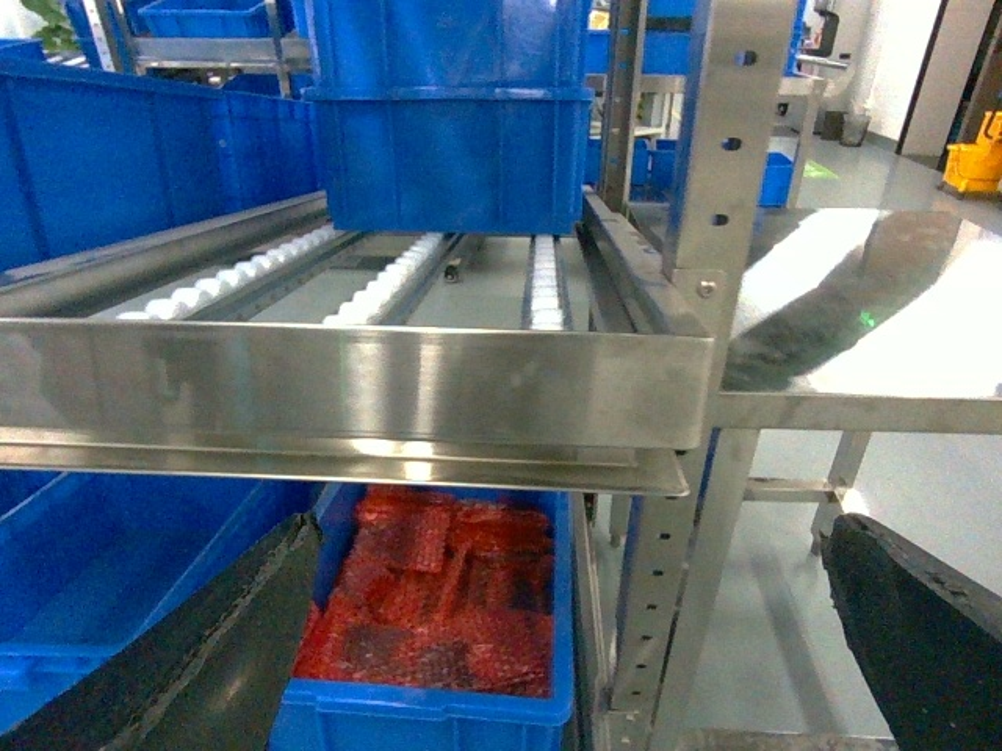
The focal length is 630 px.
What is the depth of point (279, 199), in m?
0.969
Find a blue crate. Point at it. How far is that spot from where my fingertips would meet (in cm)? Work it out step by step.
Where the fingertips would meet: at (565, 531), depth ≈ 10.1 cm
Blue crate: at (384, 46), depth ≈ 72.7 cm
Ahead = object depth - fingertip depth = 72.7 - 10.1 = 62.6 cm
Right of the fingertips ≈ -15.3 cm
Down from the fingertips ≈ -42.2 cm
Total distance = √(ahead² + right² + down²) = √(62.6² + (-15.3)² + (-42.2)²) = 77.0 cm
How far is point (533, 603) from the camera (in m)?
0.877
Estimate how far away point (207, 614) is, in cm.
7.3
